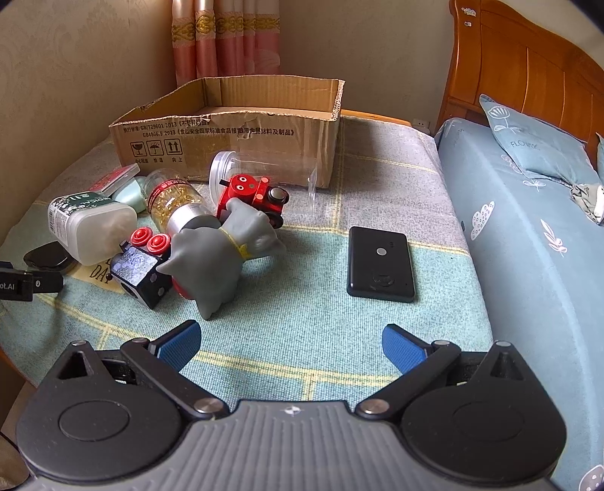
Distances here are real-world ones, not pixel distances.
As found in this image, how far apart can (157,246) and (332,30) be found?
1238mm

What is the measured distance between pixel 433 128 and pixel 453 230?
3.913 feet

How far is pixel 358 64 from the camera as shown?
1004mm

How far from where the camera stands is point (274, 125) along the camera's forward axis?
0.23 meters

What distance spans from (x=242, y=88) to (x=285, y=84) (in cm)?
7.7

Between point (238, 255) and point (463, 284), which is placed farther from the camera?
point (463, 284)

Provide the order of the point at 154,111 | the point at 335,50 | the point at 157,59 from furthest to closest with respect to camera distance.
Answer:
the point at 335,50, the point at 157,59, the point at 154,111

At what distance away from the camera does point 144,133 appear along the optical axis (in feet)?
0.81

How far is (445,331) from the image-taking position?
0.576 ft

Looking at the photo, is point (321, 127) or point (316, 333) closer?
point (316, 333)

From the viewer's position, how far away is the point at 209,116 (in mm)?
229

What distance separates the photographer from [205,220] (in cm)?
19.3

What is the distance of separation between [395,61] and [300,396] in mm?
1324

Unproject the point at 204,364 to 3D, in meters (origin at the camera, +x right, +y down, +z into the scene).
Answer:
(-0.055, 0.064, 0.158)

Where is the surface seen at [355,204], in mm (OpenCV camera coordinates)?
(60, -54, 268)

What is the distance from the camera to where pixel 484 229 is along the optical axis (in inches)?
24.51

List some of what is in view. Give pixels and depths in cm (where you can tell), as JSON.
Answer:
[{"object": "blue sheet", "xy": [529, 246], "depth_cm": 43.4}, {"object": "open cardboard box", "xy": [230, 132], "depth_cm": 24.0}, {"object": "capsule bottle", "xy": [177, 204], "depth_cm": 19.9}, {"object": "grey elephant toy", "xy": [219, 257], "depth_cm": 16.2}, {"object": "red toy train", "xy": [253, 196], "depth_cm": 19.4}, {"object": "clear jar", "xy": [264, 170]}]

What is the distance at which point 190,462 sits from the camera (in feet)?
0.12
